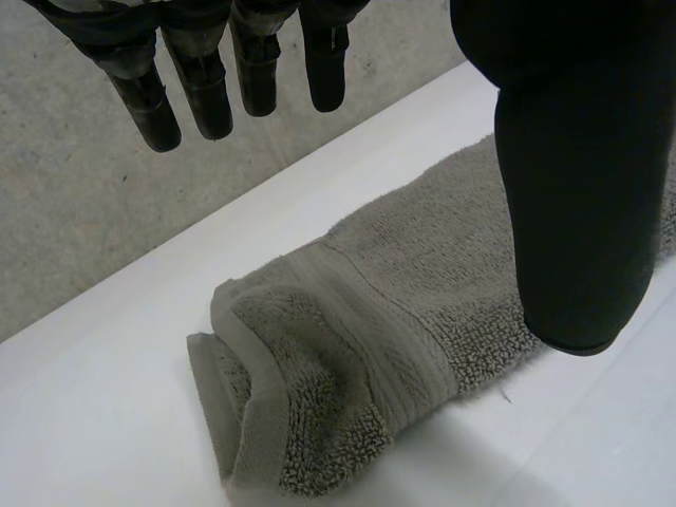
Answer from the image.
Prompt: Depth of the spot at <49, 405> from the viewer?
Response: Somewhere near 34.3 centimetres.

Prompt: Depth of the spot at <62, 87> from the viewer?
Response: Somewhere near 48.7 centimetres.

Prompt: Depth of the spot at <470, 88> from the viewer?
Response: Somewhere near 63.5 centimetres.

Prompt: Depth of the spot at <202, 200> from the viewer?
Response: Somewhere near 60.2 centimetres.

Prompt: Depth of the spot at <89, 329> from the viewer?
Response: Somewhere near 44.3 centimetres.

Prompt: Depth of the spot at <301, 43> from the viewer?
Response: Somewhere near 62.2 centimetres.

